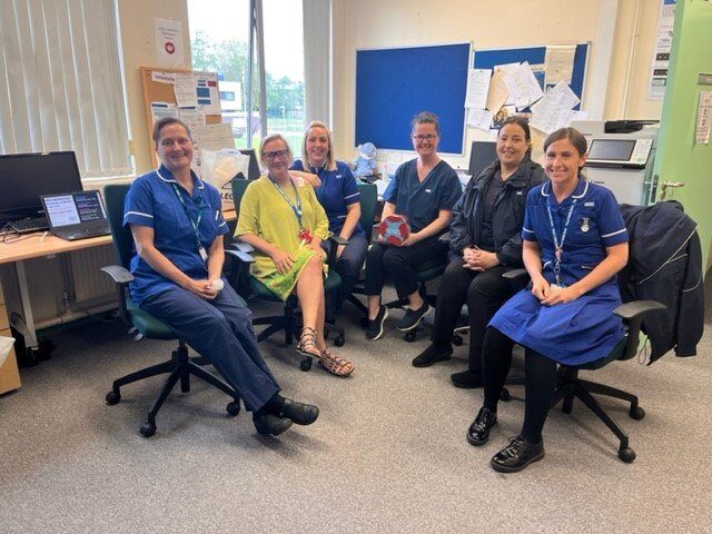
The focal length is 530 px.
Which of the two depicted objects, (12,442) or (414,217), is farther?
(414,217)

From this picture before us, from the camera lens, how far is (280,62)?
14.1 ft

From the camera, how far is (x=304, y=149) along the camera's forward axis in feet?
10.2

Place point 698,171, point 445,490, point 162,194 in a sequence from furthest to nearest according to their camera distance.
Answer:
point 698,171, point 162,194, point 445,490

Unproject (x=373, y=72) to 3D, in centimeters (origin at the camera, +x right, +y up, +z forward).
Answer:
(15, 168, 457)

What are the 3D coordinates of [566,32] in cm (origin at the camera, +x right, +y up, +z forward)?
(144, 160, 360)

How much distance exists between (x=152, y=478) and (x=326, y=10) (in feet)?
12.8

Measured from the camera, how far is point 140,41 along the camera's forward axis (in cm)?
317

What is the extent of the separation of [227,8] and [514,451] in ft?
11.6

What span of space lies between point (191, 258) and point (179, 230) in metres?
0.14

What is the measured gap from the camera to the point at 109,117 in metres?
3.16

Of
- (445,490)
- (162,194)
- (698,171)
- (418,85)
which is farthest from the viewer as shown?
(418,85)

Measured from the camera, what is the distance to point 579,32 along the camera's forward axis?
11.7 feet

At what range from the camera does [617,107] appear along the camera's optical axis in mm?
3539

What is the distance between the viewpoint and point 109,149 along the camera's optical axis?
3197 millimetres

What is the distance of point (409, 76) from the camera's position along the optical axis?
172 inches

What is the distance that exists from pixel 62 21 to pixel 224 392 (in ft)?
7.23

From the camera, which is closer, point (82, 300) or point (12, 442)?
point (12, 442)

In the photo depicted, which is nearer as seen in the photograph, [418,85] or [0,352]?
[0,352]

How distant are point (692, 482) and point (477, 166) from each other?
8.08 ft

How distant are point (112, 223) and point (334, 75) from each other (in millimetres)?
2902

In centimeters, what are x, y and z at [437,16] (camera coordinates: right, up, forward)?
(64, 195, 411)

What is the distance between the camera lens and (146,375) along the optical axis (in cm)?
235
